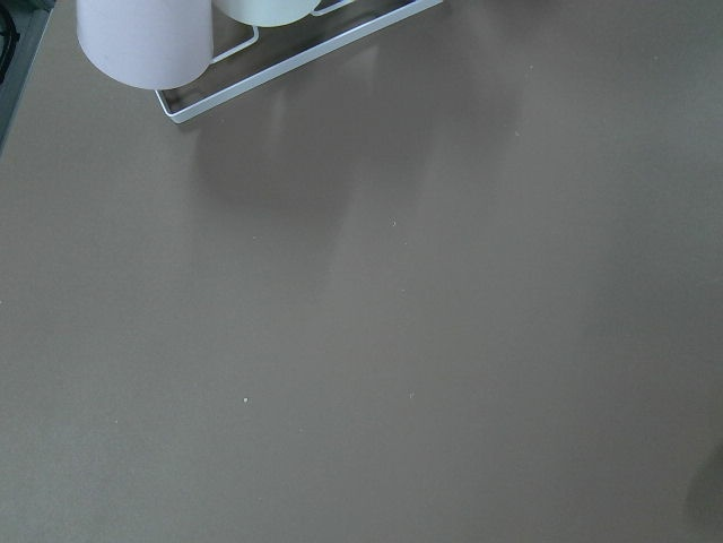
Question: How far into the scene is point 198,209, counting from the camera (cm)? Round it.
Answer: 38 cm

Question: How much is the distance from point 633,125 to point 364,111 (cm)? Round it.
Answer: 19 cm

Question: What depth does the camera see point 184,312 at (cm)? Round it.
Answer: 38 cm

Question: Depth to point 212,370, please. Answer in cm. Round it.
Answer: 37 cm

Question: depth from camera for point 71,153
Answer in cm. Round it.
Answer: 39 cm

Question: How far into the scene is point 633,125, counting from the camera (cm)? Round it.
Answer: 38 cm

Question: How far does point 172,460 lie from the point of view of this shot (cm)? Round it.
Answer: 37 cm

